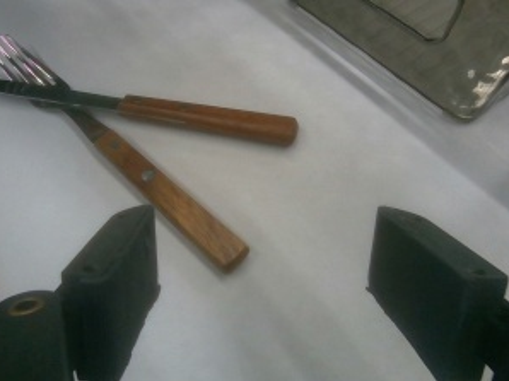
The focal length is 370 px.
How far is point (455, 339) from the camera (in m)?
0.068
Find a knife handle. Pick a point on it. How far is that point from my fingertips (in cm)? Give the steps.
Where the fingertips would meet: pixel (259, 226), depth ~ 11.2 cm
Knife handle: pixel (269, 128), depth ~ 19.2 cm
Ahead = object depth - fingertip depth = 19.2 - 11.2 = 8.0 cm
Right of the fingertips ~ 1.1 cm
Down from the fingertips ~ -4.6 cm
Distance = sqrt(ahead**2 + right**2 + down**2) = sqrt(8.0**2 + 1.1**2 + (-4.6)**2) = 9.3 cm
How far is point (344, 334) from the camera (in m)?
0.154
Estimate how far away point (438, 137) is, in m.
0.199
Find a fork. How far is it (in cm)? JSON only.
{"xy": [26, 69], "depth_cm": 23.2}
